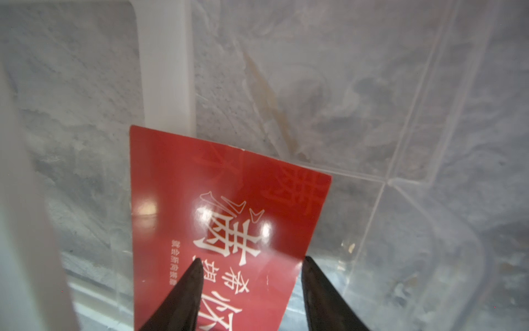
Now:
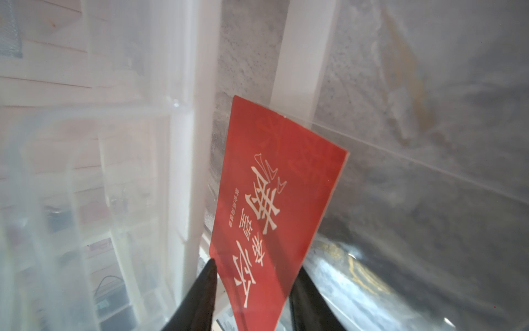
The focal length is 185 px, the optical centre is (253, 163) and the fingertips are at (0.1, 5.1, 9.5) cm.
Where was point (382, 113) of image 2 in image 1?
[262, 140]
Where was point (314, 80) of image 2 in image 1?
[193, 110]
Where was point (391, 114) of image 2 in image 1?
[269, 141]
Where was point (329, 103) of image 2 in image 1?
[217, 134]
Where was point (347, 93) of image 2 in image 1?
[231, 124]
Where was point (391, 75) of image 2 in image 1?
[262, 109]
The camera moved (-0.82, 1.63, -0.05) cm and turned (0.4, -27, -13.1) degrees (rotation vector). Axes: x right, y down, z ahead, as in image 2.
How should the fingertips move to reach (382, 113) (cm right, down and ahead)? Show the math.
Match in image 1: (262, 140)
Lens distortion: small
Without the rotation = (262, 140) rotated by (-0.4, 27, 13.1) degrees = (364, 152)
Shift in y = 152 - 113 = 39 px
Pixels from centre = 152 - 163 = -11 px
Depth = (focal length × move down - pixels from centre × move ahead) / shift = (185 × 1.63 - (-11) × (-0.05)) / 39 = (301.55 - 0.55) / 39 = 301 / 39 = 7.7 cm
Right of the camera ≈ 5.4 cm
Down from the camera ≈ -1.9 cm
Offset = (right, down, depth) - fingertips = (5.4, -1.9, 7.7) - (0.1, 5.1, 9.5) = (5.3, -7.0, -1.8) cm
Would the fingertips close on that exact spot? no
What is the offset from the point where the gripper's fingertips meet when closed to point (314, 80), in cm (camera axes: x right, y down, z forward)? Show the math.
Match in image 1: (193, 110)
Lens distortion: small
Without the rotation = (193, 110) rotated by (-0.4, 27, 13.1) degrees = (295, 111)
Shift in y = 111 - 80 = 31 px
Pixels from centre = 111 - 163 = -52 px
Depth = (focal length × move down - pixels from centre × move ahead) / shift = (185 × 1.63 - (-52) × (-0.05)) / 31 = (301.55 - 2.6) / 31 = 298.95 / 31 = 9.6 cm
Right of the camera ≈ 3.2 cm
Down from the camera ≈ -4.0 cm
Offset = (right, down, depth) - fingertips = (3.2, -4.0, 9.6) - (0.1, 5.1, 9.5) = (3.1, -9.1, 0.1) cm
Would the fingertips close on that exact spot? no
